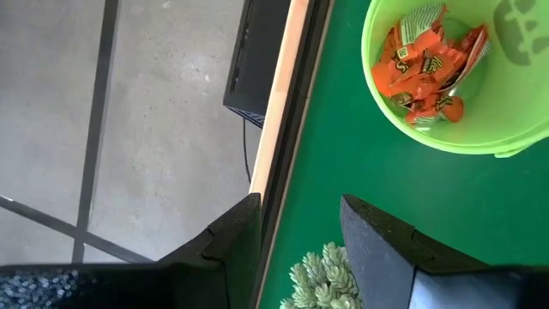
the lime green basket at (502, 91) forward distance from tips along the gripper's pointing direction - 14.2 centimetres
wrist-cam TCP alignment to the lime green basket - 18.0 centimetres right and 2.8 centimetres up
